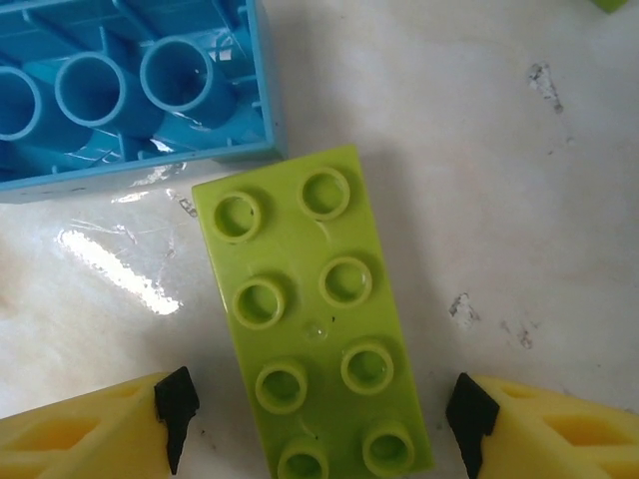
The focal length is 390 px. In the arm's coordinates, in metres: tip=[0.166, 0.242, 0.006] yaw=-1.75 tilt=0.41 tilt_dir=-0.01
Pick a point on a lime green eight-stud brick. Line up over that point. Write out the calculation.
Lime green eight-stud brick: at (315, 319)
Going straight down, the gripper lands at: (322, 392)
Error right in the image ≈ 0.000 m
Error up in the image ≈ 0.021 m
Image right, in the arm's axes = (cos(yaw), sin(yaw)) = (cos(-1.75), sin(-1.75)) = (-0.178, -0.984)
Image up, in the arm's axes = (-sin(yaw), cos(yaw)) = (0.984, -0.178)
Move = error right * image right + error up * image up = 0.000 * (-0.178, -0.984) + 0.021 * (0.984, -0.178) = (0.021, -0.004) m
Goal = tip + move = (0.166, 0.242) + (0.021, -0.004) = (0.187, 0.238) m
Length of the move = sqrt(0.021^2 + (-0.004)^2) = 0.021 m
Lined up to begin with (within 0.02 m)? 0.021 >= 0.02, so no
